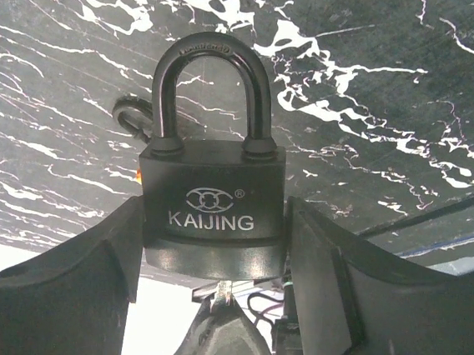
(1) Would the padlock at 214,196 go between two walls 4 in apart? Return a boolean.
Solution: true
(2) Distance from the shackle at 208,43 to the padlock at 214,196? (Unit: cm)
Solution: approx. 5 cm
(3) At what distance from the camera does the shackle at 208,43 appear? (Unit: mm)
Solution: approx. 110 mm
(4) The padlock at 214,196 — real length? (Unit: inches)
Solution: approx. 3 in
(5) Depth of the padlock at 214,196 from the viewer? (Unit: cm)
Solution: approx. 13 cm
